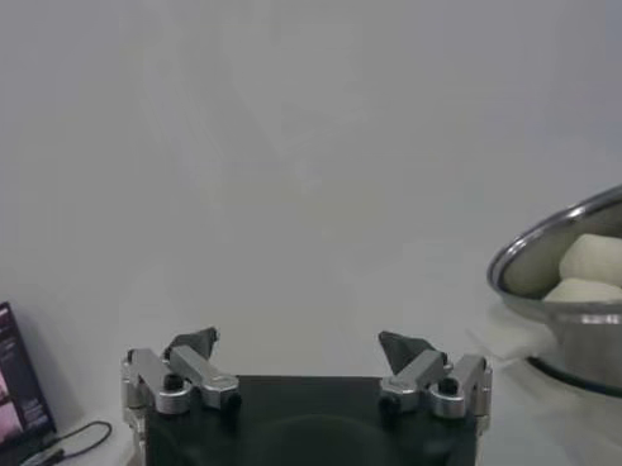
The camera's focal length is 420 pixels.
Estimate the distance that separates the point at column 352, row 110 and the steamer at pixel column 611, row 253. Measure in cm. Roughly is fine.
40 centimetres
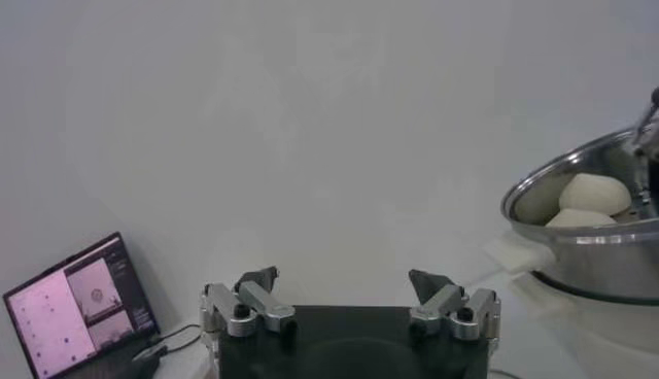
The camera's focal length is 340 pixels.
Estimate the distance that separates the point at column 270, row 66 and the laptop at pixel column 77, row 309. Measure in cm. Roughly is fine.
73 centimetres
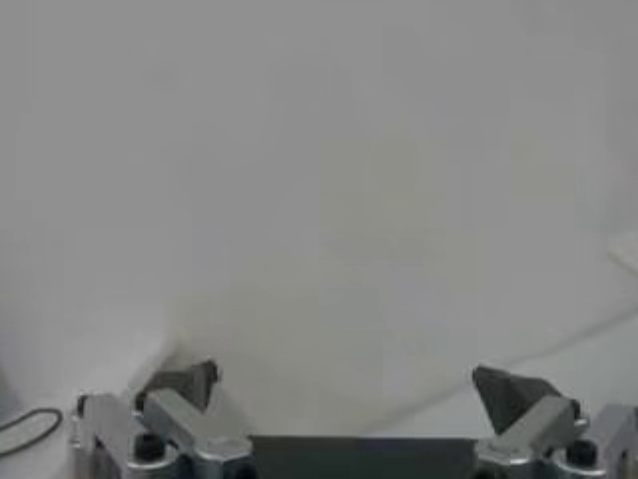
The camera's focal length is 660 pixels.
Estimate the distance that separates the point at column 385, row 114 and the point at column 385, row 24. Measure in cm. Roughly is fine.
9 centimetres
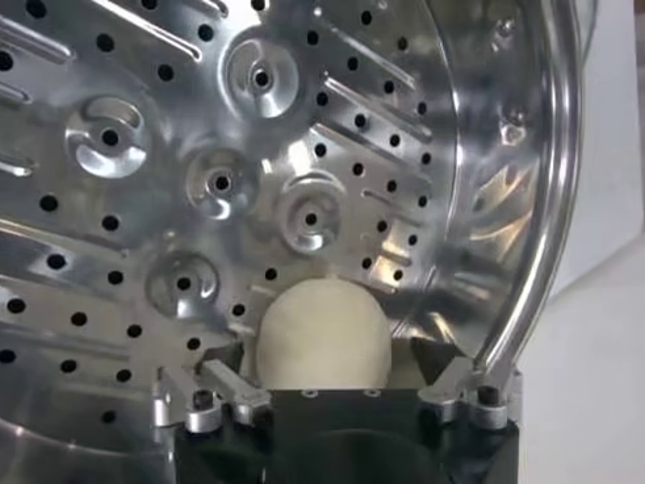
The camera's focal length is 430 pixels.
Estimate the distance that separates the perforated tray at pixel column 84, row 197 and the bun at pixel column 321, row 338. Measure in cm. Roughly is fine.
13 centimetres
